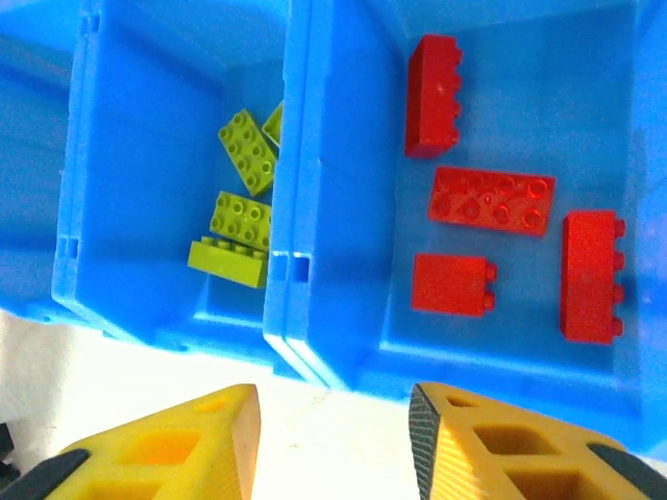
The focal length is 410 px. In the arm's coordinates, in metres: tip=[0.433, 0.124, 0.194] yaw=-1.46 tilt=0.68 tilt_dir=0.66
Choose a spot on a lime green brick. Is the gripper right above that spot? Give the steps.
Lime green brick: pixel (248, 150)
Where the gripper would land: (444, 335)
Offset right in the image ~ -0.137 m
Offset up in the image ~ 0.135 m
Image right, in the arm's axes = (cos(yaw), sin(yaw)) = (cos(-1.46), sin(-1.46)) = (0.111, -0.994)
Image up, in the arm's axes = (-sin(yaw), cos(yaw)) = (0.994, 0.111)
Move = offset right * image right + offset up * image up = -0.137 * (0.111, -0.994) + 0.135 * (0.994, 0.111) = (0.119, 0.151) m
Goal = tip + move = (0.433, 0.124) + (0.119, 0.151) = (0.552, 0.275) m
Distance to move = sqrt(0.119**2 + 0.151**2) = 0.192 m
Lined up (within 0.02 m)? 0.192 >= 0.02, so no
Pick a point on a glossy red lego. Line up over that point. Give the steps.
Glossy red lego: pixel (450, 283)
Where the gripper would land: (444, 335)
Offset right in the image ~ 0.010 m
Offset up in the image ~ 0.031 m
Image right, in the arm's axes = (cos(yaw), sin(yaw)) = (cos(-1.46), sin(-1.46)) = (0.111, -0.994)
Image up, in the arm's axes = (-sin(yaw), cos(yaw)) = (0.994, 0.111)
Move = offset right * image right + offset up * image up = 0.010 * (0.111, -0.994) + 0.031 * (0.994, 0.111) = (0.032, -0.006) m
Goal = tip + move = (0.433, 0.124) + (0.032, -0.006) = (0.465, 0.118) m
Distance to move = sqrt(0.032**2 + (-0.006)**2) = 0.033 m
Lined up to begin with (within 0.02 m)? 0.033 >= 0.02, so no
